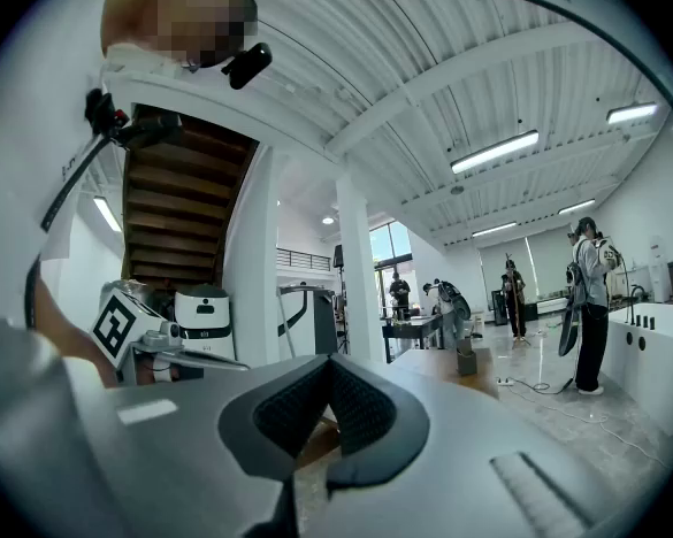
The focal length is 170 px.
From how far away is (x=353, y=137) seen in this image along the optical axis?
1.437 metres

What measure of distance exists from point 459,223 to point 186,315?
5330mm

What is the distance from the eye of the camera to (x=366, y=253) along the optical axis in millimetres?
1699

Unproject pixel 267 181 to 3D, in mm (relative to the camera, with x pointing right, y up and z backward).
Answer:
(-601, 774, -1363)

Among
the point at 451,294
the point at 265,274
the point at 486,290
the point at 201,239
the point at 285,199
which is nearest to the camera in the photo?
the point at 265,274

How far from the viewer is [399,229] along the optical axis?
7267 millimetres

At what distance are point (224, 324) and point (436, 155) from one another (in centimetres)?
315.5

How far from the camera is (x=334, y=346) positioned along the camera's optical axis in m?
1.700

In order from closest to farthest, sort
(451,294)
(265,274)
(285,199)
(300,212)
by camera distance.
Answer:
(265,274) → (451,294) → (285,199) → (300,212)

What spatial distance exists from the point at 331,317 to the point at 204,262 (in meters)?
1.954

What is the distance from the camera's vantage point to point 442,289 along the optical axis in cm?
279.8

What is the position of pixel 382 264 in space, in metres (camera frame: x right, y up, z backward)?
(2.079, 0.182, -7.710)

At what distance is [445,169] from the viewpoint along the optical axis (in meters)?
2.096

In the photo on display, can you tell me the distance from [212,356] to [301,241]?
8.293 metres

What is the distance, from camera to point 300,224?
8367 millimetres

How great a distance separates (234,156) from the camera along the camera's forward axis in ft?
4.818

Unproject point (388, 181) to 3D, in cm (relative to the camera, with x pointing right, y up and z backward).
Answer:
(78.4, 132.2, -240.4)

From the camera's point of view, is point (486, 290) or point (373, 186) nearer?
point (373, 186)

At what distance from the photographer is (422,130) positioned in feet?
4.945

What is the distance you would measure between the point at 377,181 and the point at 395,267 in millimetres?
5381

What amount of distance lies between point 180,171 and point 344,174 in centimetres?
184.8

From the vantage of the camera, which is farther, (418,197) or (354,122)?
(418,197)
